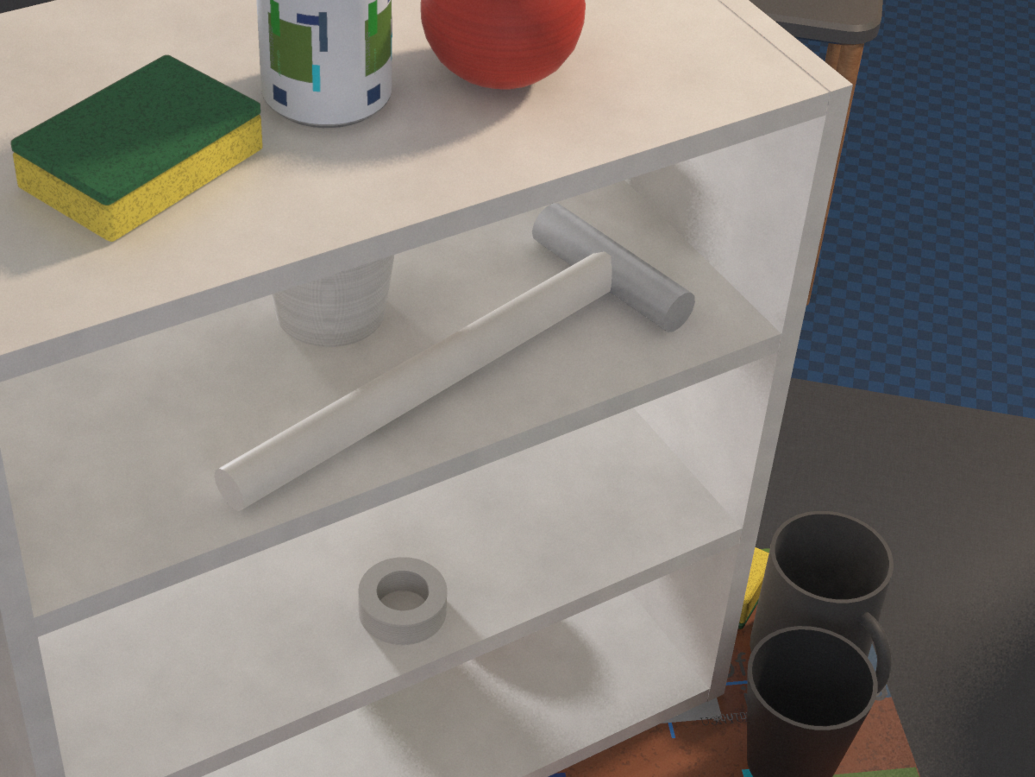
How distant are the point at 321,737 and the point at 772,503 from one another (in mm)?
424

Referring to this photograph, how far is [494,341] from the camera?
1020mm

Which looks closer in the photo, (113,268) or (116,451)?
(113,268)

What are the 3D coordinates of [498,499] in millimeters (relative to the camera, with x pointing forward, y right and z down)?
(1192, -12, 73)

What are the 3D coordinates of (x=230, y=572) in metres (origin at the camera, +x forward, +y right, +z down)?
(1.134, -0.179, 0.115)

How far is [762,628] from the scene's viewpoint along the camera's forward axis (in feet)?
4.308

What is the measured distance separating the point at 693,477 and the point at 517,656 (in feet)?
0.664

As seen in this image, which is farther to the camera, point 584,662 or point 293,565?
point 584,662

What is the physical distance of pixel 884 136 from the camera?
290.5 cm

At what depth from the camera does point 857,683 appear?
123.2 cm

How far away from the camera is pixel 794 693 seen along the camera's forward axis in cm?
127.3

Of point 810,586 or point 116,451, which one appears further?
point 810,586

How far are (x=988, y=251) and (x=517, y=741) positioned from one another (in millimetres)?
1665

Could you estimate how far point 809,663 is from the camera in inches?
49.43

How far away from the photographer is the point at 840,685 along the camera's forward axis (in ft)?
4.102

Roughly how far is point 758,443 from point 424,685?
31.9 cm

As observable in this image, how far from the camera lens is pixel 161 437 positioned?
98.0cm
